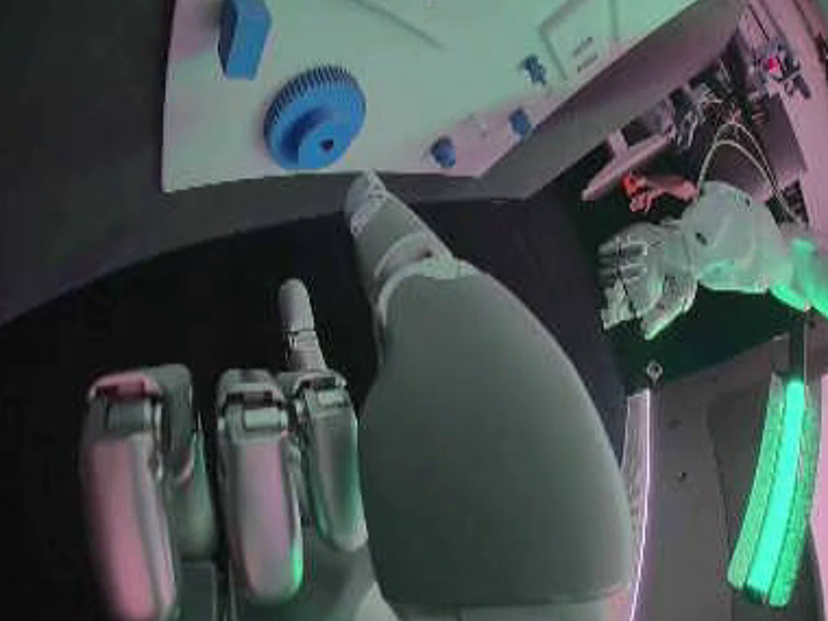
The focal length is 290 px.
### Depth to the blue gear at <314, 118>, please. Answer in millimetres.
about 134 mm

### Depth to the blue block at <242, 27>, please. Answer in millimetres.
about 67 mm

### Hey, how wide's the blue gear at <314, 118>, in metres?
about 0.055 m

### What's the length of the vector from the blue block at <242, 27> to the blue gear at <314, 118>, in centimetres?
about 6.9 cm

